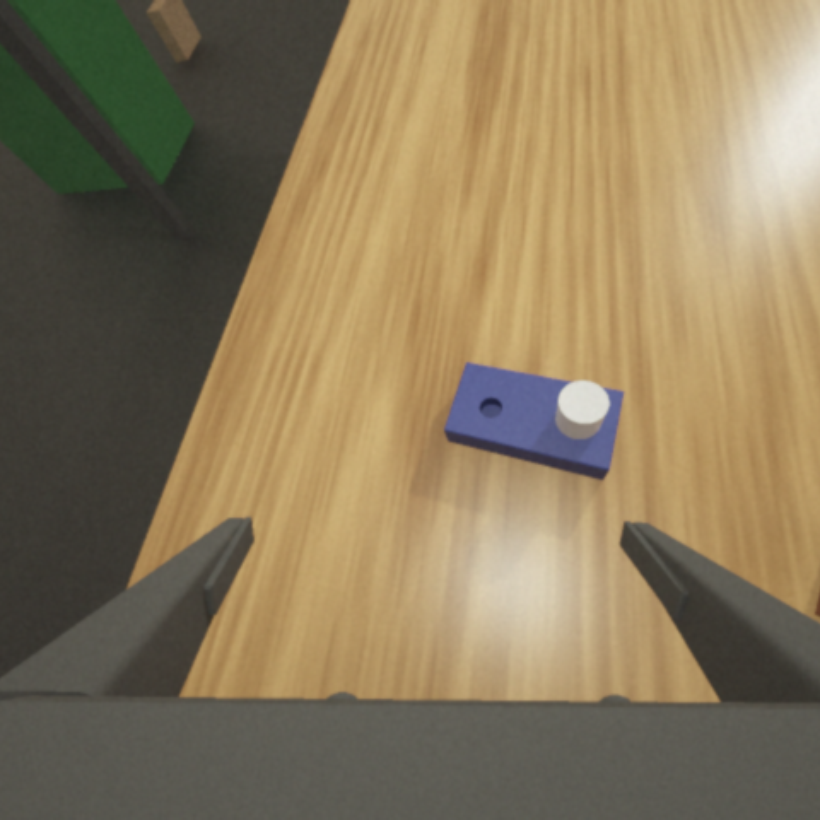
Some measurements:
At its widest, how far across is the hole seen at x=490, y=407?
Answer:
0.4in
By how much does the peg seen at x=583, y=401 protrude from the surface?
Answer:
0.6in
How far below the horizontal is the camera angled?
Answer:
62 degrees
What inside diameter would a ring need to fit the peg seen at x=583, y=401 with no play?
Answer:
0.6in
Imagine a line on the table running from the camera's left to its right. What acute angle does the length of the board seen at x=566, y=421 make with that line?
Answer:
19 degrees
